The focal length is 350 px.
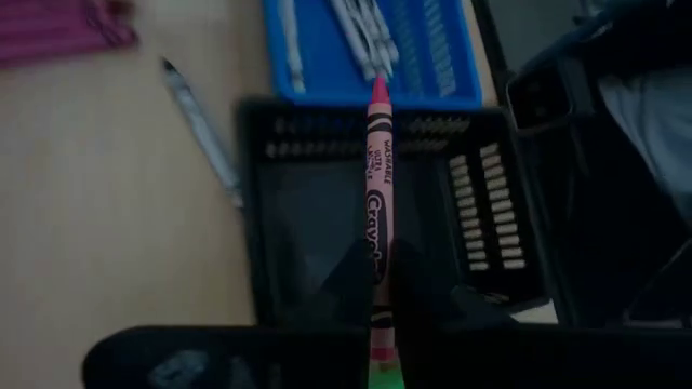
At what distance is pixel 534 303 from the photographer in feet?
0.60

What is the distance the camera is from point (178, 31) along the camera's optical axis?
7.56 inches

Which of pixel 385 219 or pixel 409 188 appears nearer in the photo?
pixel 385 219

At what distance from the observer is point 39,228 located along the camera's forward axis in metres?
0.15

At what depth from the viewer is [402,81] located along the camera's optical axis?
239 millimetres

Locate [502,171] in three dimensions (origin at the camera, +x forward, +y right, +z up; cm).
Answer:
(20.4, 9.0, 1.5)

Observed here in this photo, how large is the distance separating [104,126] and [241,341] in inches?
7.04

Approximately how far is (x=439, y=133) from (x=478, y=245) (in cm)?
7.5

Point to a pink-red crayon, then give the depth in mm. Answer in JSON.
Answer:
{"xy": [377, 172], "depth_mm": 112}

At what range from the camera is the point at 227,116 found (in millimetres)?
193

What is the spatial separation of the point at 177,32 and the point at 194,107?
47 mm

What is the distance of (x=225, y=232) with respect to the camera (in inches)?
7.09

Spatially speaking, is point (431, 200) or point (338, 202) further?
point (431, 200)

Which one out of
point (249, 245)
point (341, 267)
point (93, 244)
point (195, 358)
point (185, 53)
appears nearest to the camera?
point (195, 358)

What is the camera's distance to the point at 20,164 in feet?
0.50

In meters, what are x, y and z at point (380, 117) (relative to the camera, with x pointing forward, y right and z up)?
(0.116, 0.011, 0.027)

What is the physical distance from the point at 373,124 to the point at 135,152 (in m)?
0.13

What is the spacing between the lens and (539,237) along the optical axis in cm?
19.4
